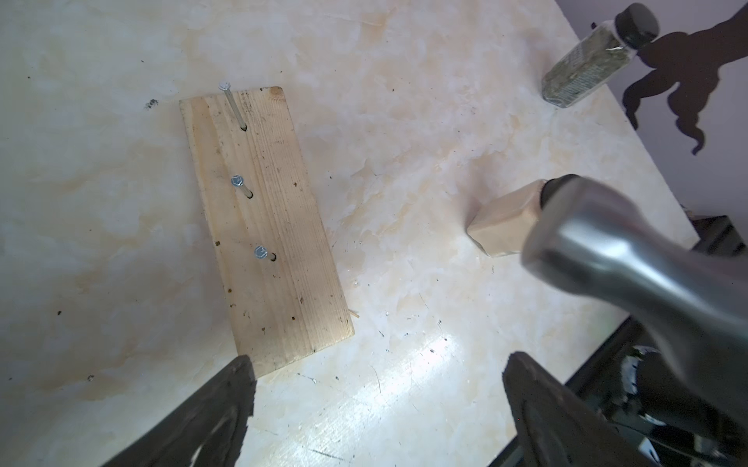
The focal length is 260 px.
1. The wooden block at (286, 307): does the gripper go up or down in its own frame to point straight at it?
Down
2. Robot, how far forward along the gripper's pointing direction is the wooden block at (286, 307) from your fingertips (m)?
0.080 meters
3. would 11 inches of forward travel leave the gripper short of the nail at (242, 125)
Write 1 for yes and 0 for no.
0
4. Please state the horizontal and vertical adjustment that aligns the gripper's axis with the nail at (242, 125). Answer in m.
Left by 0.106 meters, up by 0.060 meters
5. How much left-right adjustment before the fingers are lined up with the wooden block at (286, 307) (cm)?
Left by 6.5 centimeters
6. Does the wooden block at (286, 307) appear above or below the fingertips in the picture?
Above
